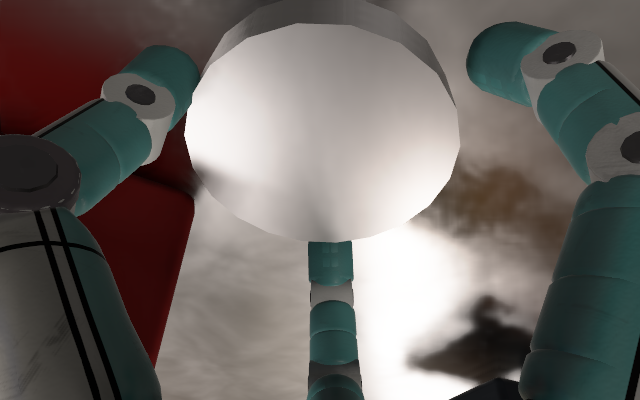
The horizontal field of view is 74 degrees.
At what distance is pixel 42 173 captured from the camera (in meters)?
0.061

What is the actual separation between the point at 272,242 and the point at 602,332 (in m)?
0.169

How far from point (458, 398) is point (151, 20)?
303mm

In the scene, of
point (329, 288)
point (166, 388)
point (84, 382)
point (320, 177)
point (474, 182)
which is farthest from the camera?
point (166, 388)

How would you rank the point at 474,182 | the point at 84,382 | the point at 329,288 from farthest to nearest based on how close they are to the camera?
1. the point at 474,182
2. the point at 329,288
3. the point at 84,382

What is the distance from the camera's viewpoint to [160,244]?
0.153m

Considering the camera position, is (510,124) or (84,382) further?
(510,124)

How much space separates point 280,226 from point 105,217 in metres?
0.067

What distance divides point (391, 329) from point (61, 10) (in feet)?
0.788

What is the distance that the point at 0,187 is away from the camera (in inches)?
2.27

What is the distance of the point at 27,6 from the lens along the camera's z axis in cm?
12.4

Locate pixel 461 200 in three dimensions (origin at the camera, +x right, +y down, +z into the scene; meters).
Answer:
(0.063, 0.000, 0.187)

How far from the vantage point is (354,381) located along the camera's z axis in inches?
4.64

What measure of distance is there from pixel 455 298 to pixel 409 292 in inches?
1.14

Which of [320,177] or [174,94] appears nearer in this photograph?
[174,94]

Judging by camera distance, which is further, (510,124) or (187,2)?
(510,124)

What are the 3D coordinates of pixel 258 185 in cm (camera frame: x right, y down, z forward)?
(-1.7, -0.4, 11.8)

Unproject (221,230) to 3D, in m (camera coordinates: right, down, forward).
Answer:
(-0.047, 0.014, 0.200)

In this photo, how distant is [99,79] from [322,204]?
0.088 meters

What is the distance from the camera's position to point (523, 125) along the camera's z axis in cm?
15.8

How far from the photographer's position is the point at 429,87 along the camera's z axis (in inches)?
3.70

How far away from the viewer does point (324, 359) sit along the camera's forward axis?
0.124 meters

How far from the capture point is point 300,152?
0.109 m
